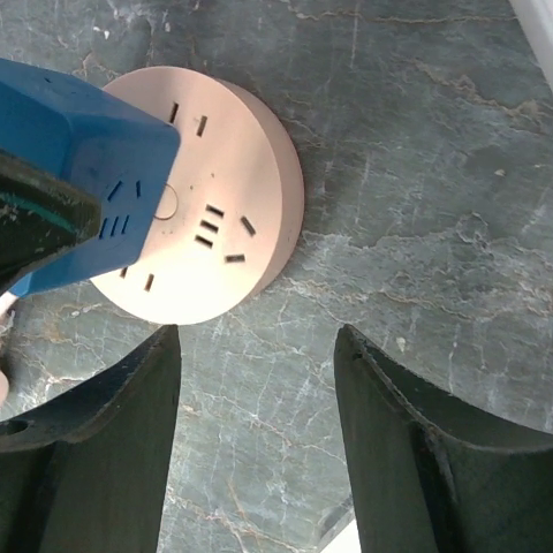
**Question:** If a text caption were centered exactly between the blue cube at (x=25, y=106) and the socket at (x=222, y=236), on which side of the caption would the socket be: left or right?
**Answer:** right

**Question:** To make space for a caption beside the socket, away from the blue cube at (x=25, y=106), should the image be padded on the right or left edge?
**Answer:** right

**Question:** Starting a slow upward pan at the bottom of the picture, which would a viewer see before the other: the socket or the blue cube at (x=25, y=106)?
**Answer:** the socket

